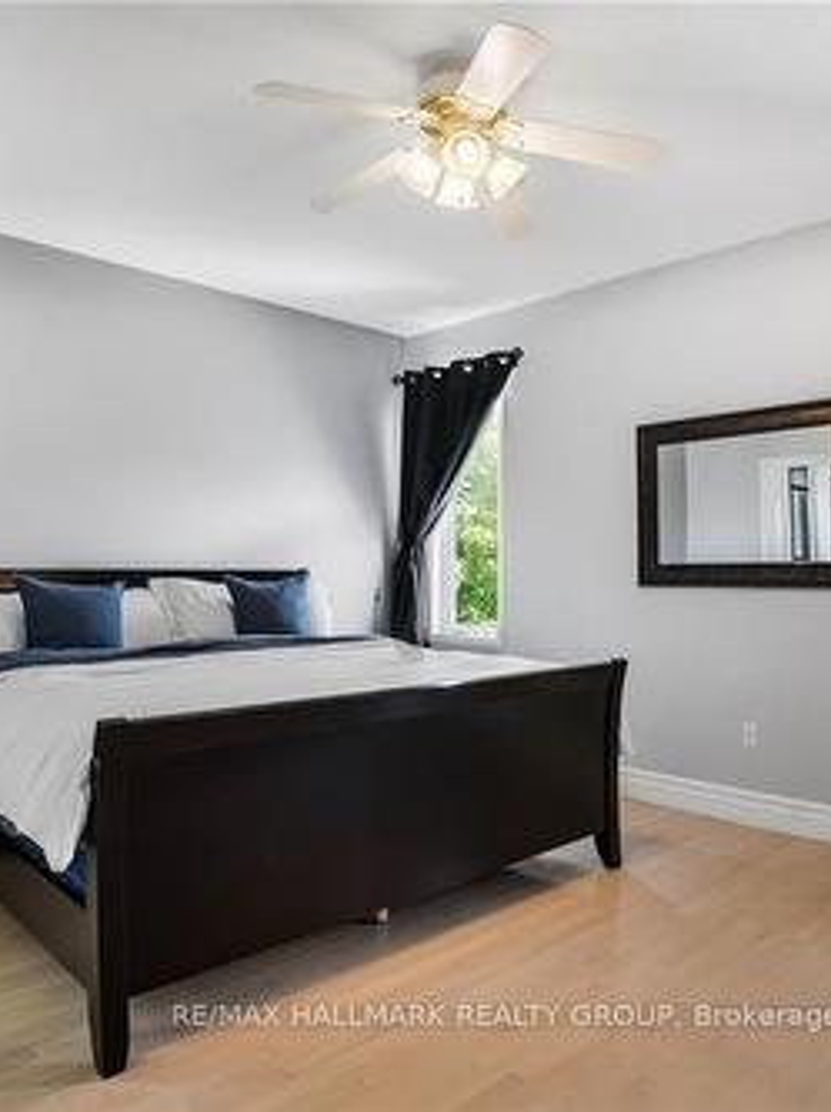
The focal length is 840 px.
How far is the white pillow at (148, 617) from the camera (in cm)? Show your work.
Opposite edges: (144, 587), (144, 647)
True size ≈ 27.6 cm
Size in pixels = 647 − 587 = 60 px
Depth = focal length × true size ÷ size in pixels = 840 × 27.6 ÷ 60 = 386.4 cm
